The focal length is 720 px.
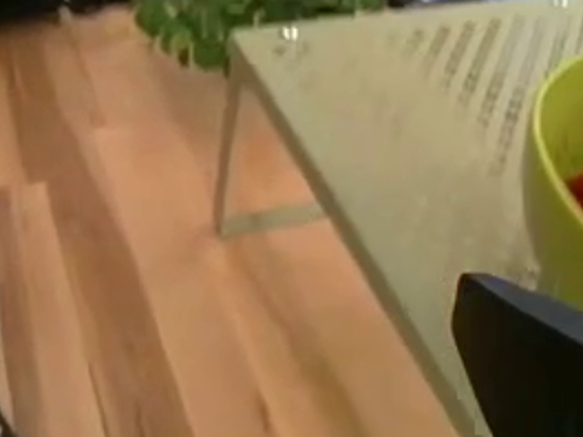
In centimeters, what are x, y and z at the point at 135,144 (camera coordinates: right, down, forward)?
(-11.7, -5.5, 52.1)

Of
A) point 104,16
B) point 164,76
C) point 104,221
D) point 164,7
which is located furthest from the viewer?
point 104,16

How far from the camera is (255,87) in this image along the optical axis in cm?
34.9

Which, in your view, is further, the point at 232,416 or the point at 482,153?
the point at 232,416

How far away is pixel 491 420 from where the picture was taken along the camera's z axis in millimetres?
105

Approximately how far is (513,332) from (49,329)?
34.8cm

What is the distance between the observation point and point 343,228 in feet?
0.953

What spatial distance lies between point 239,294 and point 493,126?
7.11 inches

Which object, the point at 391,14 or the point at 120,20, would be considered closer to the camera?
the point at 391,14

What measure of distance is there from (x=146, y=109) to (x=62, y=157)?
0.085 metres

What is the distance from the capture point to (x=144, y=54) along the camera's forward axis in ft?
1.974

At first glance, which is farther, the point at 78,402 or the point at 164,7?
the point at 164,7

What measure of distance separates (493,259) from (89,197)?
28.7 cm

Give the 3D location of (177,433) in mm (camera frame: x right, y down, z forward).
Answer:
(-60, 111, 372)

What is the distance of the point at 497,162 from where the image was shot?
32.7 centimetres

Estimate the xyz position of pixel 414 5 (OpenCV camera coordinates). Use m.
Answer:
(0.111, -0.199, 0.682)

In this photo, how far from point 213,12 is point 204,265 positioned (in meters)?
0.192

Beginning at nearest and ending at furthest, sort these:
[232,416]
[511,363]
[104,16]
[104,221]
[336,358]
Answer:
[511,363] < [232,416] < [336,358] < [104,221] < [104,16]

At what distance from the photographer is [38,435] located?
13.98 inches

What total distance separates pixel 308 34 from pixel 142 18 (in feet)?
0.624

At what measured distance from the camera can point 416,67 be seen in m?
0.368

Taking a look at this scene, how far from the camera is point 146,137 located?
52.9 centimetres

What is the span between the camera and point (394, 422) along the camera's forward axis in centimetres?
40.0
